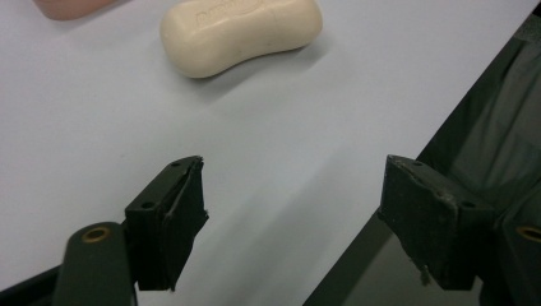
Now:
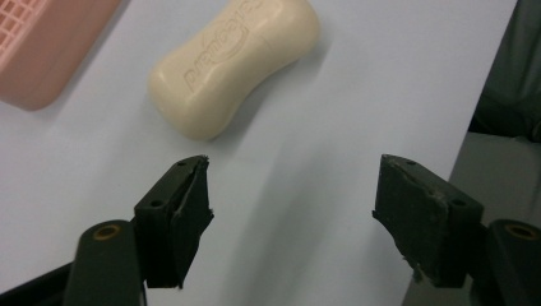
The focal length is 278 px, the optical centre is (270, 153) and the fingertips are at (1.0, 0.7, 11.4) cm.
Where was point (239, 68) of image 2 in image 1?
[245, 25]
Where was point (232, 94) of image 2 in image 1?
[231, 45]
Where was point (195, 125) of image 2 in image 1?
[188, 56]
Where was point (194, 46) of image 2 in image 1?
[214, 0]
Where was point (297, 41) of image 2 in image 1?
[300, 27]
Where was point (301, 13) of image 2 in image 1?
[309, 8]
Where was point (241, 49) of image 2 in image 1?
[253, 11]
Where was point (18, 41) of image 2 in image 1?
out of view
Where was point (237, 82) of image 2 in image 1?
[239, 36]
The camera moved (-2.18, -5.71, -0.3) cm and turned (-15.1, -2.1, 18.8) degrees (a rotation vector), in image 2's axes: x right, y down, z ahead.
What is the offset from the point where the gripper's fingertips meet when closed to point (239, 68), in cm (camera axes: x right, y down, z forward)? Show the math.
Match in image 1: (245, 25)
Lens distortion: small
Corrected for the turn = (245, 25) rotated by (15.1, 2.1, -18.8) degrees = (192, -59)
Disparity in y = -59 − 68 = -127 px
Pixels from centre = -59 − 153 = -212 px
Depth = (focal length × move down − pixels from centre × move ahead) / disparity = (278 × (-5.71) − (-212) × (-0.3)) / (-127) = (-1587.38 − 63.6) / (-127) = -1650.98 / (-127) = 13.0 cm
Right of the camera = (x − centre x) × depth / focal length = (239 − 270) × 13.0 / 278 = -1.4 cm
Down from the camera = (y − centre y) × depth / focal length = (68 − 153) × 13.0 / 278 = -4.0 cm
Offset = (right, down, depth) − fingertips = (-1.4, -4.0, 13.0) − (1.0, 0.7, 11.4) = (-2.4, -4.7, 1.6) cm
Between the fingers? no
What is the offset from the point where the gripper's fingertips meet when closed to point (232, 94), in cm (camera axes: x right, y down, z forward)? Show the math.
Match in image 1: (231, 45)
Lens distortion: small
Corrected for the turn = (231, 45) rotated by (15.1, 2.1, -18.8) degrees = (186, -28)
Disparity in y = -28 − 94 = -122 px
Pixels from centre = -28 − 153 = -181 px
Depth = (focal length × move down − pixels from centre × move ahead) / disparity = (278 × (-5.71) − (-181) × (-0.3)) / (-122) = (-1587.38 − 54.3) / (-122) = -1641.68 / (-122) = 13.5 cm
Right of the camera = (x − centre x) × depth / focal length = (232 − 270) × 13.5 / 278 = -1.8 cm
Down from the camera = (y − centre y) × depth / focal length = (94 − 153) × 13.5 / 278 = -2.9 cm
Offset = (right, down, depth) − fingertips = (-1.8, -2.9, 13.5) − (1.0, 0.7, 11.4) = (-2.8, -3.6, 2.1) cm
Between the fingers? no
